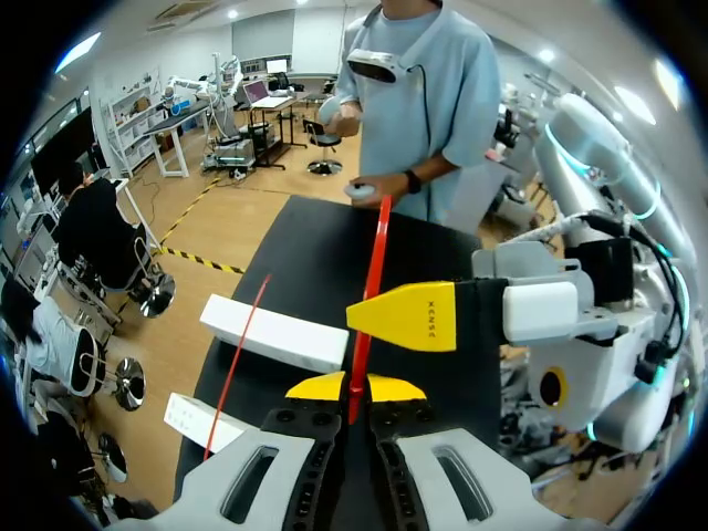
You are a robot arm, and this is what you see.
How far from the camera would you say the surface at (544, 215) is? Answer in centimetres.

Approx. 253 centimetres.

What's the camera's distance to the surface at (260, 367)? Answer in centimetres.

Approx. 43 centimetres.

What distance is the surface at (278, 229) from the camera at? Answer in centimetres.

Approx. 66 centimetres.

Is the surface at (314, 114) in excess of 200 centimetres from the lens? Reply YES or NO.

YES.

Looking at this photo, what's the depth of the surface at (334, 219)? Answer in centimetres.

Approx. 71 centimetres.

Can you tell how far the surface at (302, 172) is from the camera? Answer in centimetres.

Approx. 228 centimetres.

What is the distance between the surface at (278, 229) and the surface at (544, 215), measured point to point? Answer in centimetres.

Approx. 353 centimetres.

